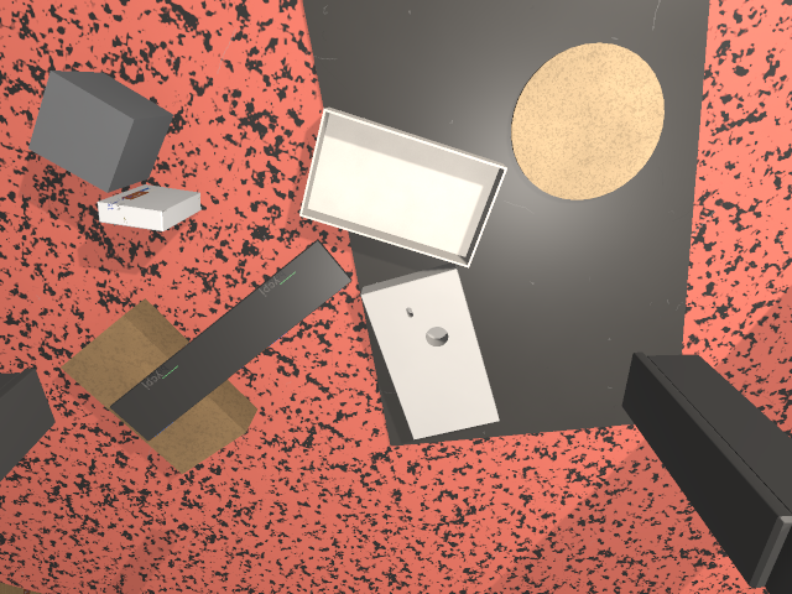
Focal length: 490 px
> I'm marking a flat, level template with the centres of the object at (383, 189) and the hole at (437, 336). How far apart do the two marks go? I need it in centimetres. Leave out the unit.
12
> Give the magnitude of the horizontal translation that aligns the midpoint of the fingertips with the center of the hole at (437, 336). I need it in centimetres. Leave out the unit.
13
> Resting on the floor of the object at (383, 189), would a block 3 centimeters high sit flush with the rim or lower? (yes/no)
no
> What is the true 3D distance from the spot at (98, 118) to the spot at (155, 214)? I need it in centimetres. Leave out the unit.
7
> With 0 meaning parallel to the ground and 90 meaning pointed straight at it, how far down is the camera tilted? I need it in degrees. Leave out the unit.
67
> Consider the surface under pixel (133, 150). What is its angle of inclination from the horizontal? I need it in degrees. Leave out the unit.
90
